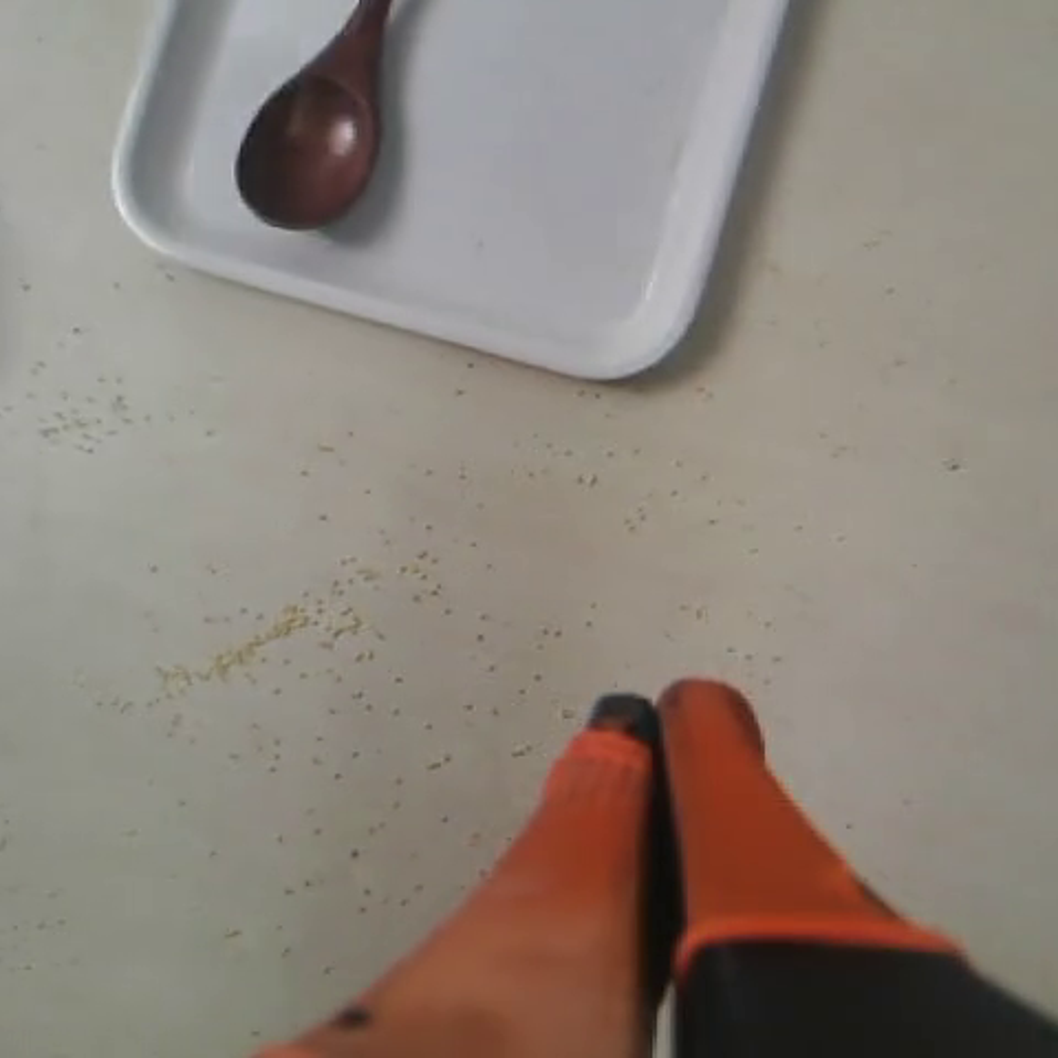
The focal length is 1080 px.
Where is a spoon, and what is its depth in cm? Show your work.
Pixel: (307, 159)
Edges: (281, 88), (380, 137)
Size in pixels = √((380 − 281)² + (137 − 88)²) = 110 px
Physical size ≈ 3.5 cm
Distance from the camera = focal length × physical size ÷ size in pixels = 1080 × 3.5 ÷ 110 = 34.4 cm
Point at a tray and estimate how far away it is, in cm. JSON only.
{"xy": [543, 210], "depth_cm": 35.7}
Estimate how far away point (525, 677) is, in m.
0.35
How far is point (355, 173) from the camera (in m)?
0.35
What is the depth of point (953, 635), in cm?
34.9
